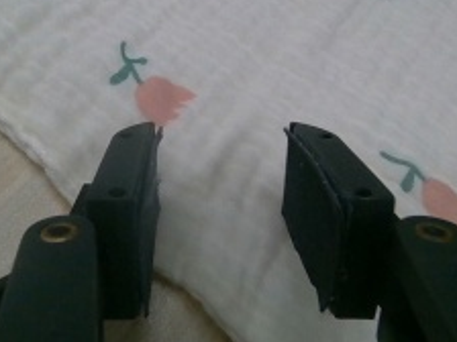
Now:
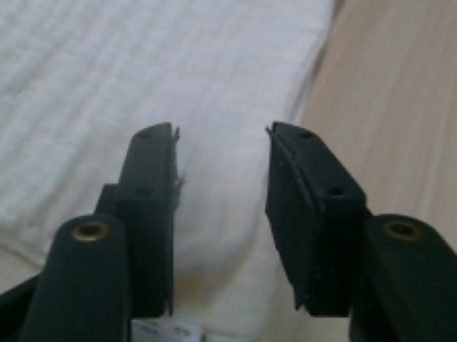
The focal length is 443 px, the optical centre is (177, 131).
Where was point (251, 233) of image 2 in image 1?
hidden
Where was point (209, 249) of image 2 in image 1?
hidden
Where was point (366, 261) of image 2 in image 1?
on the gripper
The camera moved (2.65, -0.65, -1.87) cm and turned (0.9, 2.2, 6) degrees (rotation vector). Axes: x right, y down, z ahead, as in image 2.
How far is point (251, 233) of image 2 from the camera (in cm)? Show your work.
In image 1: hidden, so can't triangulate
Depth ≈ 11.5 cm
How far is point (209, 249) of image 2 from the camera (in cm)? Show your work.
In image 1: hidden, so can't triangulate
Depth ≈ 10.8 cm
